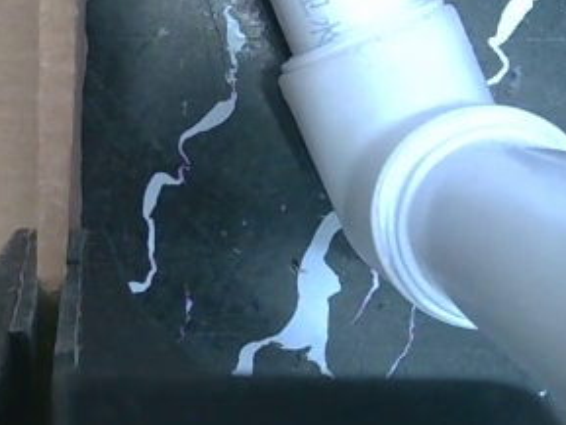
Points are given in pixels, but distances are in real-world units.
How far is it from point (x=480, y=32) over to point (x=210, y=290)? Roughly is fine. Use a full sentence.
Point (x=480, y=32) and point (x=210, y=290) sit about 0.08 metres from each other.
please estimate depth for point (x=418, y=316)
Roughly is fine. Use a full sentence.
The distance from the camera to point (x=418, y=316) comes out to 0.19 metres.
Any idea how far point (x=418, y=316) is from point (x=202, y=175)? Roughly is fine. Use a full sentence.
Taking depth into account, point (x=418, y=316) and point (x=202, y=175) are 0.05 metres apart.
Point (x=339, y=298) — depth? Roughly is fine. Use a full sentence.
Measured from the camera, point (x=339, y=298) is 0.19 metres away.
Depth to point (x=185, y=228), please. Roughly is fine. Use a full sentence.
The distance from the camera to point (x=185, y=228) is 0.18 metres.
What distance separates point (x=210, y=290) from the camera? Roughly is fine. Use a full sentence.
Point (x=210, y=290) sits 0.18 metres from the camera.
Who's closer to the camera, point (x=506, y=232) or point (x=480, y=32)? Use a full sentence.
Checking point (x=506, y=232) against point (x=480, y=32), the one with less depth is point (x=506, y=232).
